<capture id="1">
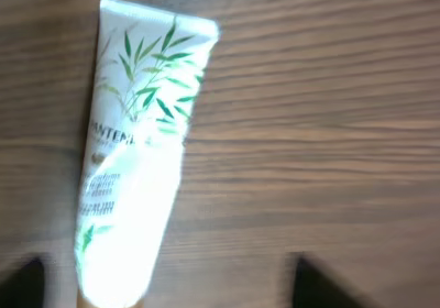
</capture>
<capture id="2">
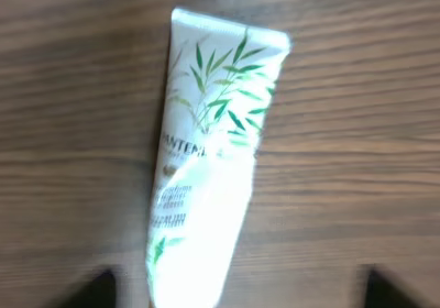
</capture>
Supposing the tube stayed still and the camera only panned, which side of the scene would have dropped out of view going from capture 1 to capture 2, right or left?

right

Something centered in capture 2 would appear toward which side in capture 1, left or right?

left

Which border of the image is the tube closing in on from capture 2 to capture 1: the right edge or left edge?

left edge

